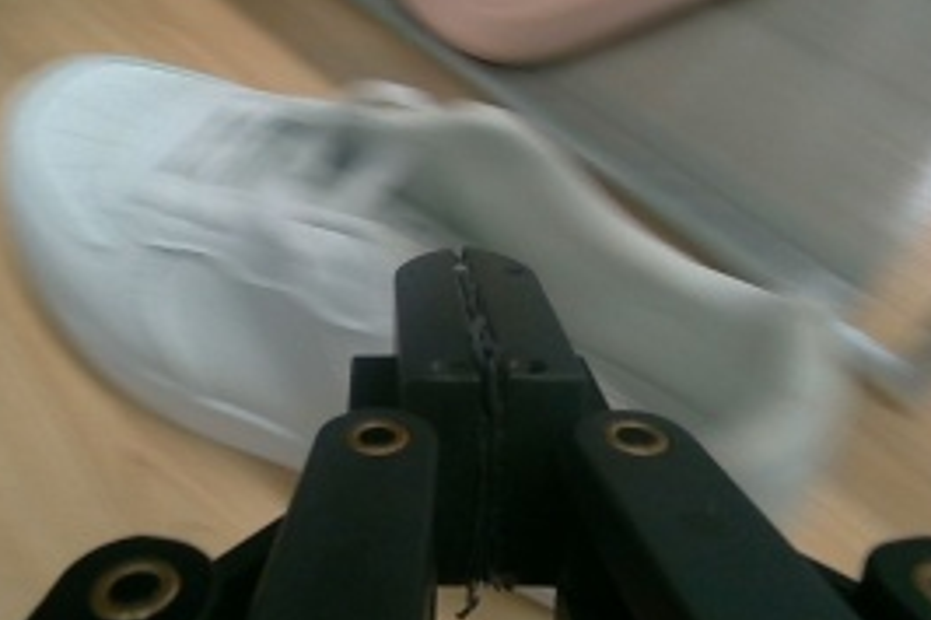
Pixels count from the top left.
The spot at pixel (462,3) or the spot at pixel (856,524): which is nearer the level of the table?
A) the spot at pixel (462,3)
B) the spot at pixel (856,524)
B) the spot at pixel (856,524)
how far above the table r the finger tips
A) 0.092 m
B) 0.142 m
B) 0.142 m
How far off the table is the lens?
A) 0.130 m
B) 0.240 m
B) 0.240 m
